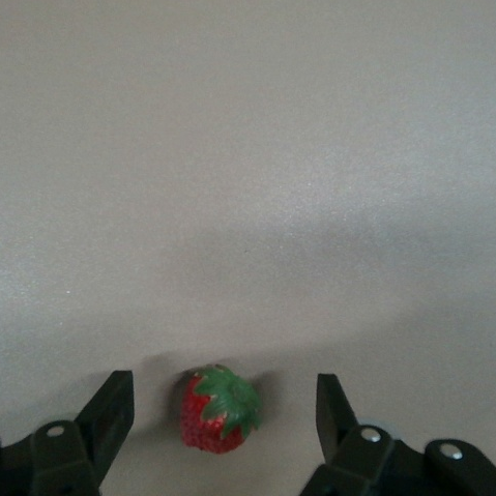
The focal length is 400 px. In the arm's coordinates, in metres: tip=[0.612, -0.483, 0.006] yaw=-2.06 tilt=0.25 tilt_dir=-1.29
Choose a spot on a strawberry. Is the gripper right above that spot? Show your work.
Strawberry: at (216, 409)
Where the gripper would land: (224, 403)
Offset right in the picture ≈ -0.005 m
Offset up in the picture ≈ 0.003 m
Picture right, in the arm's axes = (cos(yaw), sin(yaw)) = (cos(-2.06), sin(-2.06)) = (-0.470, -0.883)
Picture up, in the arm's axes = (-sin(yaw), cos(yaw)) = (0.883, -0.470)
Move = offset right · picture right + offset up · picture up = -0.005 · (-0.470, -0.883) + 0.003 · (0.883, -0.470) = (0.005, 0.003) m
New position = tip + move = (0.612, -0.483) + (0.005, 0.003) = (0.617, -0.480) m
Length of the move = √(0.005² + 0.003²) = 0.006 m
Lined up (within 0.02 m)? 0.006 < 0.02, so yes
